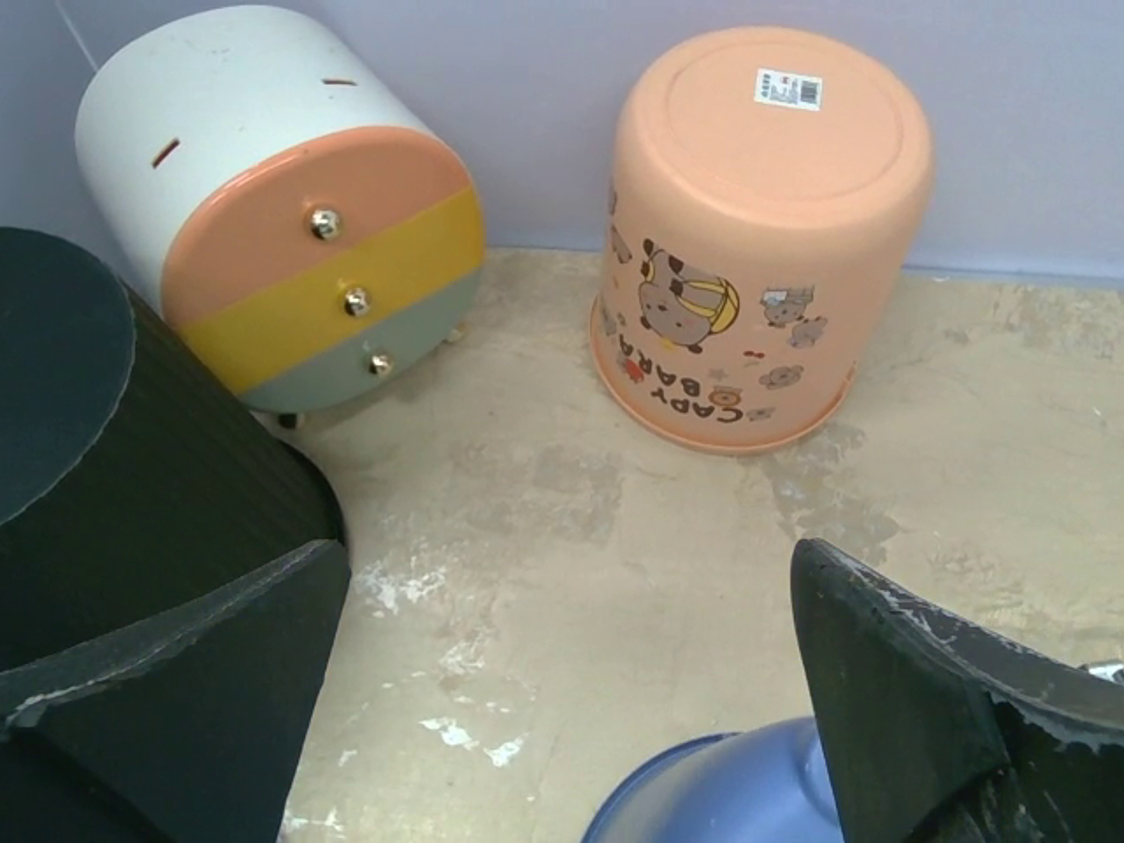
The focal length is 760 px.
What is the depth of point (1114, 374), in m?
0.691
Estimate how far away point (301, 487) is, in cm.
53.3
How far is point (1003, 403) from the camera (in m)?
0.670
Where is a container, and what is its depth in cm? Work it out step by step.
Pixel: (771, 139)
Opposite edges: (610, 193), (891, 287)
Size in pixels = √((891 − 610)² + (287 − 193)²) = 296 px
Physical size ≈ 19.7 cm
Distance from the camera = focal length × physical size / size in pixels = 760 × 19.7 / 296 = 50.6 cm
